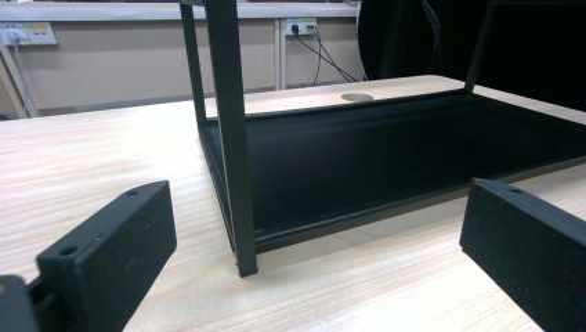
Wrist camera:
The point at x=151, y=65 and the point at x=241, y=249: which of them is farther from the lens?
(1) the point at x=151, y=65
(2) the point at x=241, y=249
(1) the point at x=151, y=65
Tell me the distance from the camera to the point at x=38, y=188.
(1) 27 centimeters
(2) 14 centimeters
(1) 27 centimeters
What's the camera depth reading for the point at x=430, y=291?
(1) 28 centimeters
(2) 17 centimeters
(2) 17 centimeters
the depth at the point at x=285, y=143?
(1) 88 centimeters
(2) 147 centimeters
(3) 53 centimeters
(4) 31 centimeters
(4) 31 centimeters
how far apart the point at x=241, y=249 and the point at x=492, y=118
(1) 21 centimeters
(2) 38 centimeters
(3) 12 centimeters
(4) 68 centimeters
(2) 38 centimeters
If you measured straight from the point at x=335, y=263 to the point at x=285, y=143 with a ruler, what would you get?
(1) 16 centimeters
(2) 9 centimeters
(1) 16 centimeters
